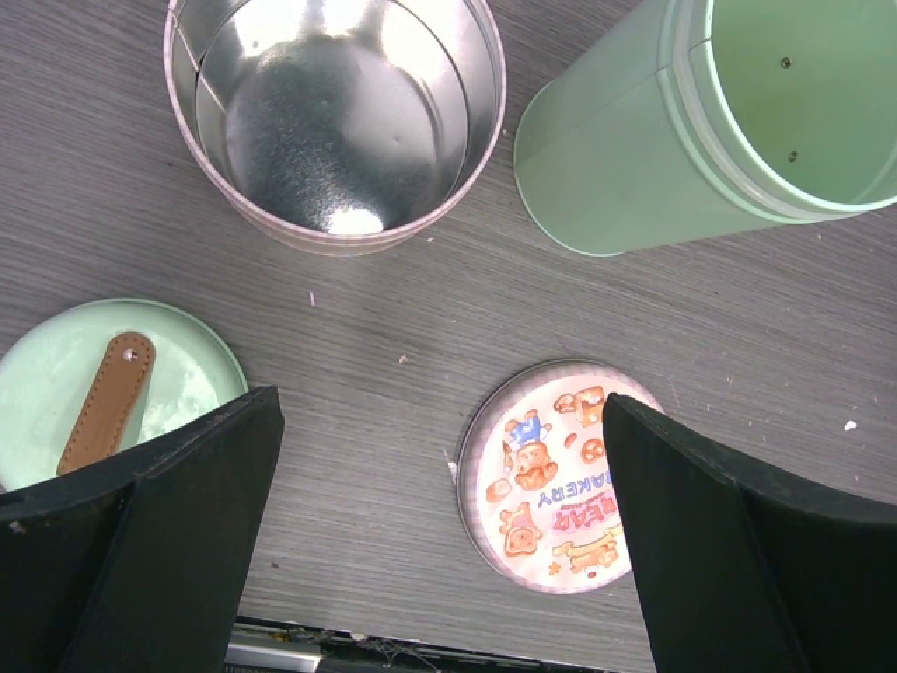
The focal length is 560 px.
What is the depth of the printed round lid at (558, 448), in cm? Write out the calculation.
True span ~ 12.9 cm
Edges: (530, 587), (576, 361)
Span in the image = sqrt((576 - 530)**2 + (587 - 361)**2) = 231 px
Distance = focal length * true span / span in the image = 560 * 12.9 / 231 = 31.3 cm
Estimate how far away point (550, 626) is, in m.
0.33
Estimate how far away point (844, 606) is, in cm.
6.2
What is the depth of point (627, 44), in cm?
19.2
